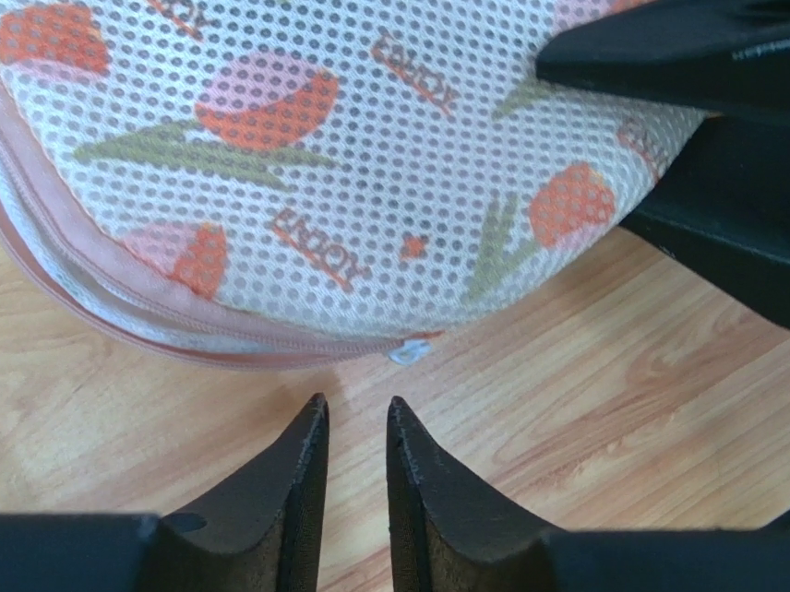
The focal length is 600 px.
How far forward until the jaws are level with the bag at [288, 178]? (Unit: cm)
1.7 centimeters.
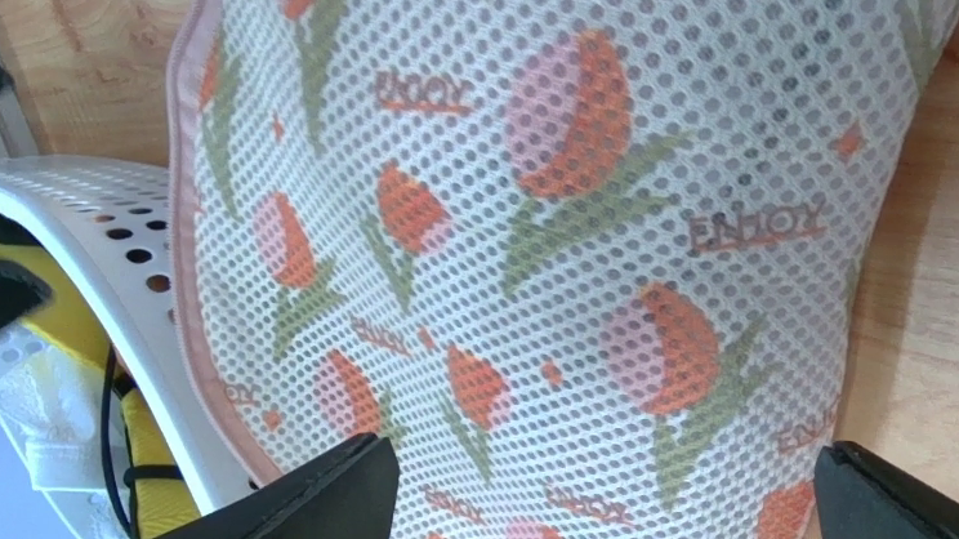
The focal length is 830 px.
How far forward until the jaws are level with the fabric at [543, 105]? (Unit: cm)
3.5 centimeters.
